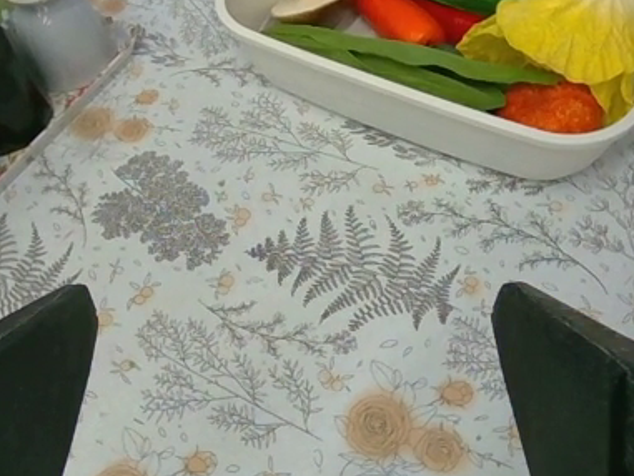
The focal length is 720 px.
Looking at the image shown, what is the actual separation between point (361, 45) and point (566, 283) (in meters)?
0.240

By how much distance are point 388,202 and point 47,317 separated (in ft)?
1.492

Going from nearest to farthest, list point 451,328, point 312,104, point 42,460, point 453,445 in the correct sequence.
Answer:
point 42,460, point 453,445, point 451,328, point 312,104

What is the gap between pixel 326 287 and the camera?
1.735ft

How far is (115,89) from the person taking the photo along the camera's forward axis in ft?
2.153

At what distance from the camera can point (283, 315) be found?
520 mm

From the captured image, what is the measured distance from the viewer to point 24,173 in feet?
2.005

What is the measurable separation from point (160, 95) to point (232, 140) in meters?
0.092

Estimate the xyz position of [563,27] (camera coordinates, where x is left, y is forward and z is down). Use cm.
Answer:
(-17.8, 51.8, -15.3)

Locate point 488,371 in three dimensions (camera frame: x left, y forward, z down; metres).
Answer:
(-0.113, 0.485, 0.089)

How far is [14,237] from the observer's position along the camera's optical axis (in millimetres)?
577

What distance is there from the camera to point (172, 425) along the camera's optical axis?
1.586 ft

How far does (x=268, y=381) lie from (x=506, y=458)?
16.1cm

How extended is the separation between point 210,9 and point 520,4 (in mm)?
311

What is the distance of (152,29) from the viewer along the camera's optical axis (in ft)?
2.287

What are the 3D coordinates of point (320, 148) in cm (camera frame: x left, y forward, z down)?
(-0.2, 59.8, -7.5)

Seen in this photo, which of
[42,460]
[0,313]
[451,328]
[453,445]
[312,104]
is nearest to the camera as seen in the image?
[42,460]

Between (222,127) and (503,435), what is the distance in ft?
1.104

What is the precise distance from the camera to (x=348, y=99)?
0.571 metres

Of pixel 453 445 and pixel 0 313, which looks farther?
pixel 0 313

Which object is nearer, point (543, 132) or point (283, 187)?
point (543, 132)

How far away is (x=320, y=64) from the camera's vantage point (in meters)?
0.537

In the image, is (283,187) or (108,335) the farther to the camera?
(283,187)
